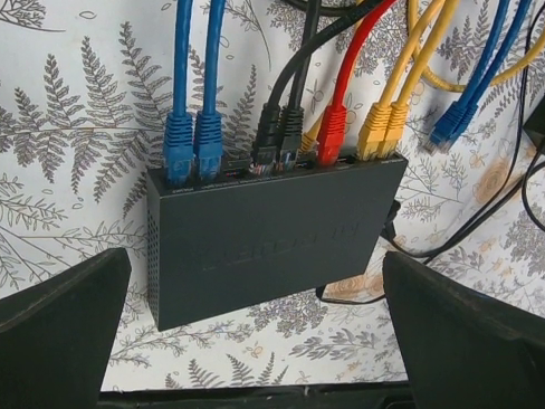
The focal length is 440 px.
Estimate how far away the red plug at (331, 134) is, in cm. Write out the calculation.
Real span: about 3.5 cm
Endpoints: (328, 164), (334, 105)
Apparent span = sqrt((334 - 328)^2 + (164 - 105)^2) = 59 px
Depth = focal length * real span / apparent span = 440 * 3.5 / 59 = 26.1 cm
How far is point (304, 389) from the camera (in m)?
0.407
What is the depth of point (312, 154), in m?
0.254
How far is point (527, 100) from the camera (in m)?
0.373
